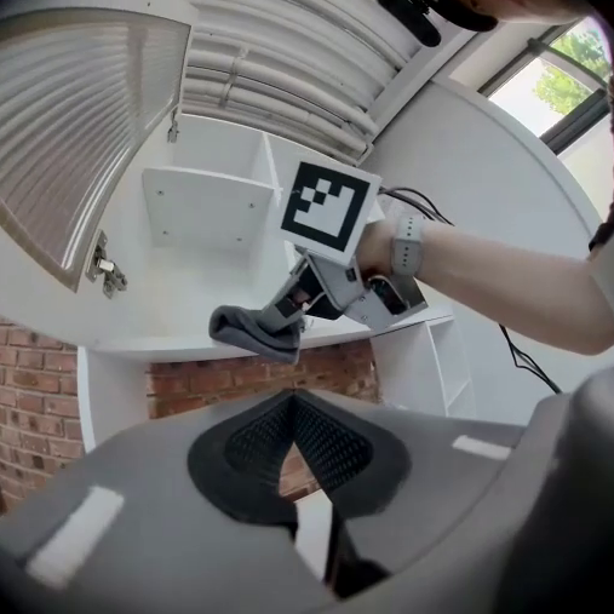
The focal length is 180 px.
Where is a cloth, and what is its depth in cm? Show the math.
Position in the image: (234, 326)
Endpoints: (209, 320), (299, 344)
Size in the image = √((299 − 209)² + (344 − 320)²) = 93 px
Physical size ≈ 11.0 cm
Distance = focal length × physical size ÷ size in the image = 180 × 11.0 ÷ 93 = 21.3 cm
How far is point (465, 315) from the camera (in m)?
0.552
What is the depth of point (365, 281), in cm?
16.7
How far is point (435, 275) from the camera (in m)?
0.131
